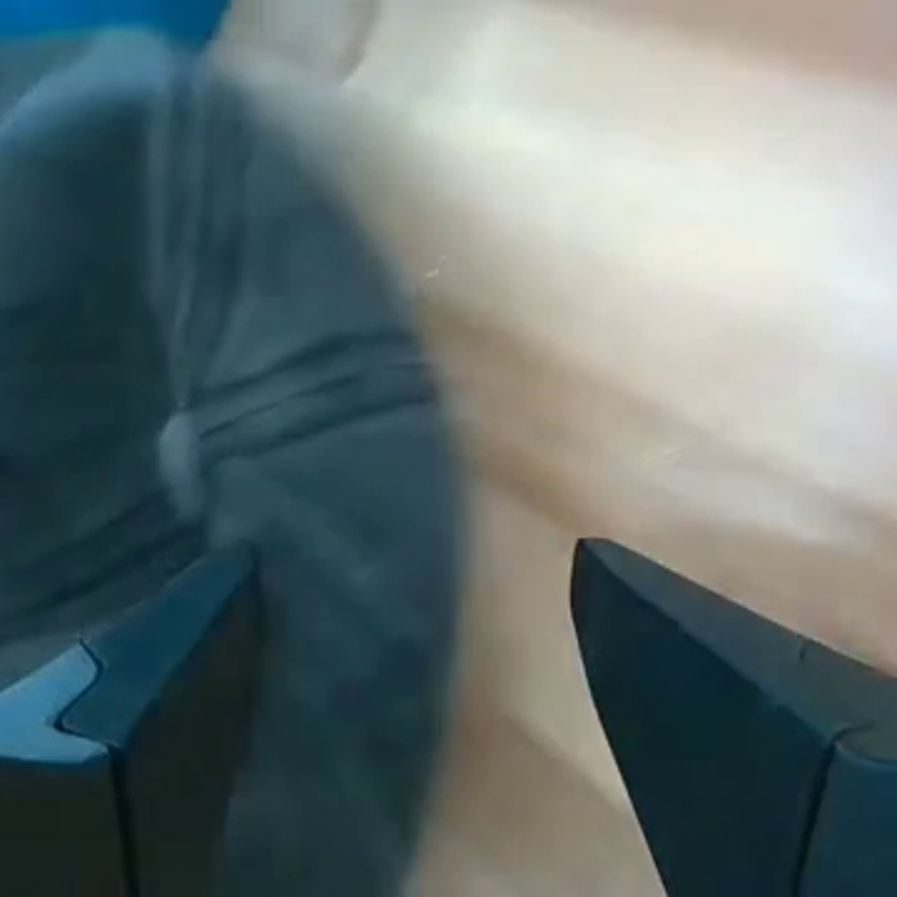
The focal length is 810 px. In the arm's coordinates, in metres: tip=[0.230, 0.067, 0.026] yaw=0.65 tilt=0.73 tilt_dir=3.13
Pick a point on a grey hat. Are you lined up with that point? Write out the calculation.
Grey hat: pixel (135, 384)
Going straight down, the gripper lands at: (559, 567)
Offset right in the picture: about -0.084 m
Offset up in the picture: about 0.037 m
Picture right, in the arm's axes = (cos(yaw), sin(yaw)) = (cos(0.65), sin(0.65)) = (0.796, 0.605)
Picture up, in the arm's axes = (-sin(yaw), cos(yaw)) = (-0.605, 0.796)
Move = offset right * picture right + offset up * picture up = -0.084 * (0.796, 0.605) + 0.037 * (-0.605, 0.796) = (-0.089, -0.021) m
Target = tip + move = (0.230, 0.067) + (-0.089, -0.021) = (0.141, 0.046) m
Distance to move = sqrt((-0.089)^2 + (-0.021)^2) = 0.091 m
Lined up (within 0.02 m)? 0.091 >= 0.02, so no
